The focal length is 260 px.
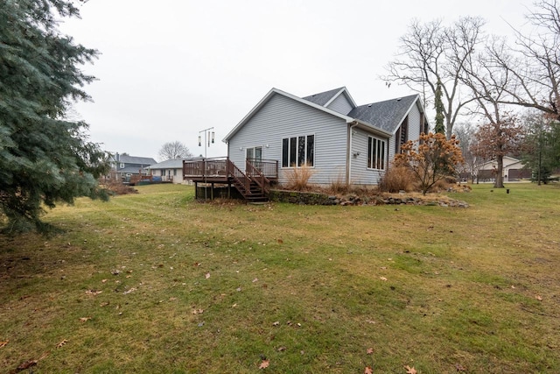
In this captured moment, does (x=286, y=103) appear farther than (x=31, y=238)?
Yes

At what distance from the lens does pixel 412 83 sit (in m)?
25.6

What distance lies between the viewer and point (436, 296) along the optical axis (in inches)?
131

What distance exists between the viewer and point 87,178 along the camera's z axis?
3812 mm

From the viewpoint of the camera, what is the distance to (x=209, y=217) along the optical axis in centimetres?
914

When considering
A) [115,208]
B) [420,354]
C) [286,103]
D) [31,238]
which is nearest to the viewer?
[420,354]

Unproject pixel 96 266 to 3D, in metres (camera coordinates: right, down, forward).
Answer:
(-3.16, 1.37, 4.45)

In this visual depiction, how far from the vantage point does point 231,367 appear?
210 cm

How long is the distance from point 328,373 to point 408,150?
43.6 ft

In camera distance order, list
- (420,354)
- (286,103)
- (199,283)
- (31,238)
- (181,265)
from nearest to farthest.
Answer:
(420,354), (199,283), (181,265), (31,238), (286,103)

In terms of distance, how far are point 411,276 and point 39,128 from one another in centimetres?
575

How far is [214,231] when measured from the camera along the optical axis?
6938mm

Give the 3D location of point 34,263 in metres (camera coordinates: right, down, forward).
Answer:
(-4.32, 1.34, 4.54)

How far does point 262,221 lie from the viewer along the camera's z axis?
8.34 metres

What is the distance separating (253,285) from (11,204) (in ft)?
12.8

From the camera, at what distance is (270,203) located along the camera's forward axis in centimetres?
1205

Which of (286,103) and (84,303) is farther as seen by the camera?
(286,103)

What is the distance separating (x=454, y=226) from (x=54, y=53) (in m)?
10.3

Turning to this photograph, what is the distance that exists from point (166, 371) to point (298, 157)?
1265 centimetres

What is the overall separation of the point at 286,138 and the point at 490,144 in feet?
64.1

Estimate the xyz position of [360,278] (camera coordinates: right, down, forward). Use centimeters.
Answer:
(119, 135, 379)

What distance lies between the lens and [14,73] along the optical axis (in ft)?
11.0

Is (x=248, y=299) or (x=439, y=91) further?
(x=439, y=91)
